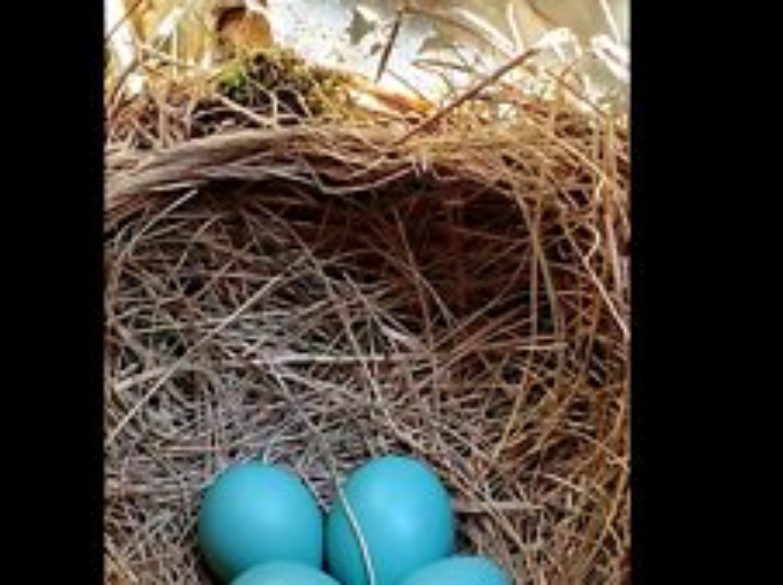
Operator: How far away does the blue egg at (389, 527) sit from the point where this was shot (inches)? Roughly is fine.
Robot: 20 in
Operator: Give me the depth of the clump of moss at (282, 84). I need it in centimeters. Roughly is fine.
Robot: 52 cm
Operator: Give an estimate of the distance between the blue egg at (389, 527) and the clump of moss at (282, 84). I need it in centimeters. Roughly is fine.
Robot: 9 cm
